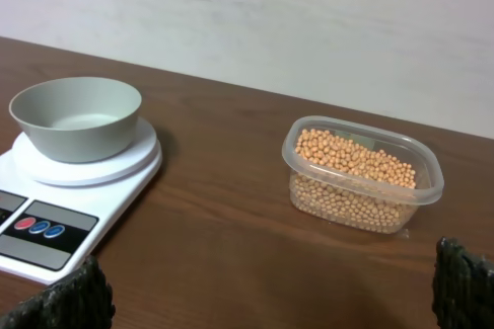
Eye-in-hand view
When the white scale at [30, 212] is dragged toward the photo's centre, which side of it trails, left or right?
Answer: Left.
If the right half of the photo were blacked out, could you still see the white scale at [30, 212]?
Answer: Yes.
